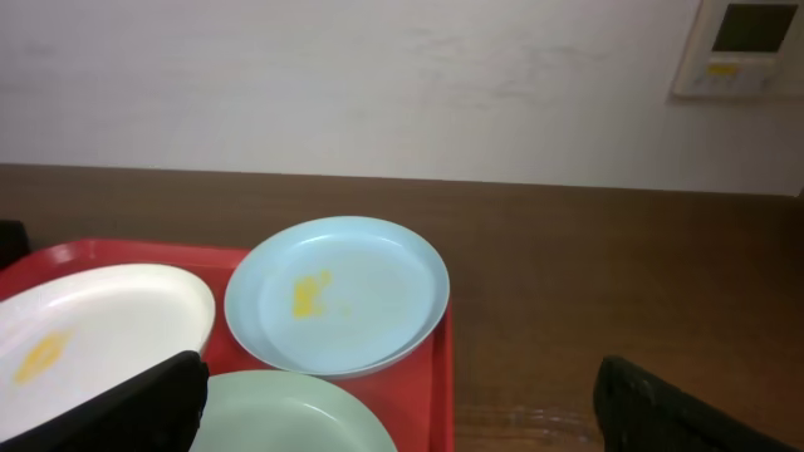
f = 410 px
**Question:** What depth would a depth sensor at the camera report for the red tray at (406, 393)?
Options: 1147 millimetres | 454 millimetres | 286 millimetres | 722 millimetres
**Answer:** 286 millimetres

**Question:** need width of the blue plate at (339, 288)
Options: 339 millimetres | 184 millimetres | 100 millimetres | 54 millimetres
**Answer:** 184 millimetres

